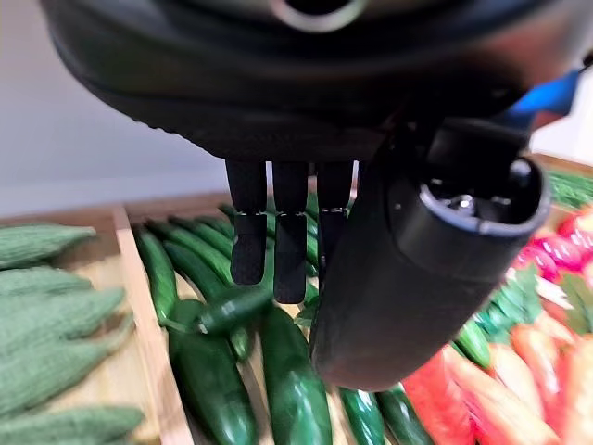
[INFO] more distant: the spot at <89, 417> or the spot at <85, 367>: the spot at <85, 367>
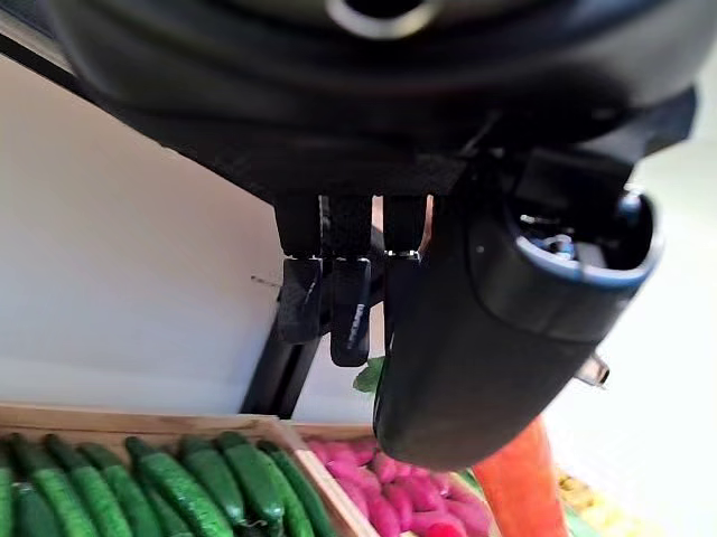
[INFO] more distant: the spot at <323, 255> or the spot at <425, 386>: the spot at <323, 255>
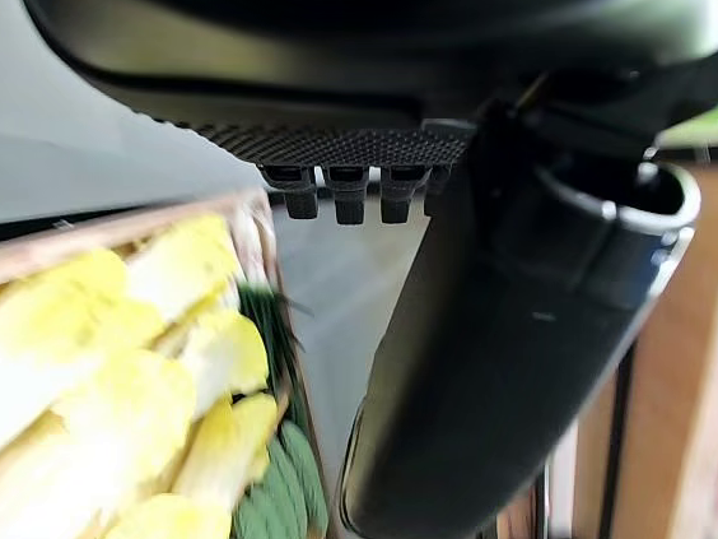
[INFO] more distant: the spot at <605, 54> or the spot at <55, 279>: the spot at <55, 279>
